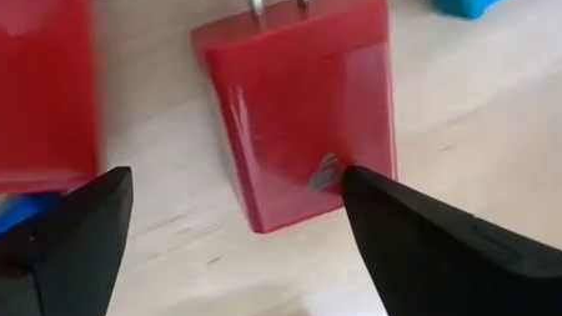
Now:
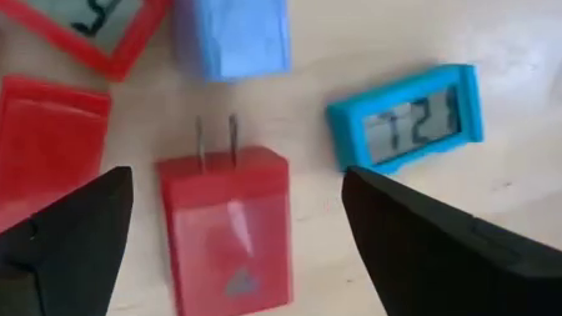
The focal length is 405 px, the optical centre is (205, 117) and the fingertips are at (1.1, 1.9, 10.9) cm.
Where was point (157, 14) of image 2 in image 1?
out of view
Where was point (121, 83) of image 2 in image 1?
out of view
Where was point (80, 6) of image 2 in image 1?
out of view
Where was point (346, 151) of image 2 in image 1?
out of view
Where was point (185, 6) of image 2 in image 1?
out of view
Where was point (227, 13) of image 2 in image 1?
out of view
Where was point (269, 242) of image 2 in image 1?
[362, 113]
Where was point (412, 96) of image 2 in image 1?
out of view
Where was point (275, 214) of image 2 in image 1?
[369, 73]
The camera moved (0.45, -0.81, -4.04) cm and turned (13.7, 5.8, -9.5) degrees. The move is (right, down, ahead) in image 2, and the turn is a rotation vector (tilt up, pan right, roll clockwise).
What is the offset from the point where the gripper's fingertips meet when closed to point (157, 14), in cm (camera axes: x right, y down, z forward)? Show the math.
In image 1: out of view, so can't triangulate
Depth by eye ~ 13.3 cm
Right of the camera = (x - centre x) * depth / focal length = (157 - 205) * 13.3 / 405 = -1.6 cm
Down from the camera = (y - centre y) * depth / focal length = (14 - 117) * 13.3 / 405 = -3.4 cm
From the fingertips = (right, down, depth) - fingertips = (-1.6, -3.4, 13.3) - (1.1, 1.9, 10.9) = (-2.7, -5.3, 2.4) cm
If I closed now, would that point be between the fingertips? no
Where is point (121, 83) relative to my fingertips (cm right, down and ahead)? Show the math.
In image 1: out of view, so can't triangulate
Depth by eye ~ 13.4 cm
Right of the camera = (x - centre x) * depth / focal length = (121 - 205) * 13.4 / 405 = -2.8 cm
Down from the camera = (y - centre y) * depth / focal length = (83 - 117) * 13.4 / 405 = -1.1 cm
From the fingertips = (right, down, depth) - fingertips = (-2.8, -1.1, 13.4) - (1.1, 1.9, 10.9) = (-3.9, -3.0, 2.5) cm
If I closed now, would that point be between the fingertips? no
